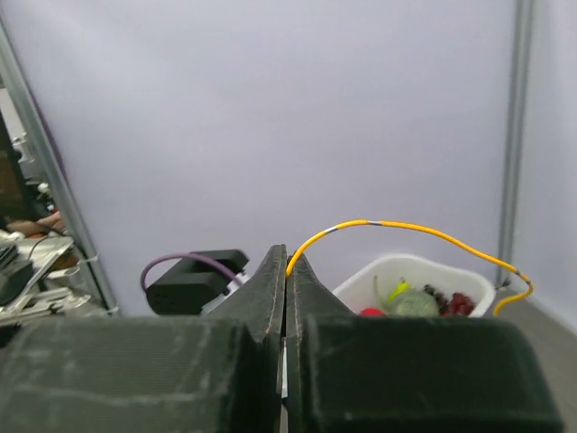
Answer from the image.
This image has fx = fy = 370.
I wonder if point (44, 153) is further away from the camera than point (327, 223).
Nope.
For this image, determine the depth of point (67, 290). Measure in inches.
Estimated at 33.4 inches.
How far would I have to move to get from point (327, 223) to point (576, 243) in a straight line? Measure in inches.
~21.6 inches
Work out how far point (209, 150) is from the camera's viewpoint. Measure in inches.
It's about 30.3 inches away.
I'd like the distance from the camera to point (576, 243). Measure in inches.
It's 31.2 inches away.
